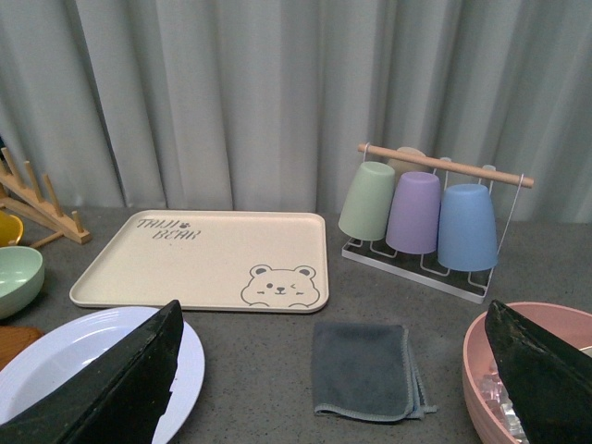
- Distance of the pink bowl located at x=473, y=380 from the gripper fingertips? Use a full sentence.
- Distance from the claw tips to the pink bowl located at x=473, y=380 is estimated at 28.6 cm.
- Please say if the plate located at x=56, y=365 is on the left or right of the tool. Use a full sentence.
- To reach the plate located at x=56, y=365, the hand has to go left.
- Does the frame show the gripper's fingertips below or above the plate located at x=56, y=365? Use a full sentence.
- The gripper's fingertips appear above the plate located at x=56, y=365 in the frame.
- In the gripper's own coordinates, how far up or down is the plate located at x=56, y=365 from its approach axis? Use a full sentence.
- In gripper coordinates, the vertical correction needed to align with the plate located at x=56, y=365 is 27.3 cm down.
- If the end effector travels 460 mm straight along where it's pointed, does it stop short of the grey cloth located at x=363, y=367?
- no
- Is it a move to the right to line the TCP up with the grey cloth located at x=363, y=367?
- yes
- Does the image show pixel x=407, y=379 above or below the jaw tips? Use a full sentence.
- In the image, pixel x=407, y=379 is below the jaw tips.
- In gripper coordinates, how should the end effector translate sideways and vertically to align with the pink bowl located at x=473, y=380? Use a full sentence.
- The alignment correction needed for the pink bowl located at x=473, y=380 in the tool frame is 14.6 cm right and 20.7 cm down.
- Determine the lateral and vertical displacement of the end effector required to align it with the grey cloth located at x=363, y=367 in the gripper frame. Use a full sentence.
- The in-plane displacement from the gripper axis to the grey cloth located at x=363, y=367 amounts to 6.9 cm right and 28.9 cm down.
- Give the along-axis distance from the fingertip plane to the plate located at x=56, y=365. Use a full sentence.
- The remaining forward travel before the fingers are even with the plate located at x=56, y=365 is 20.1 cm.
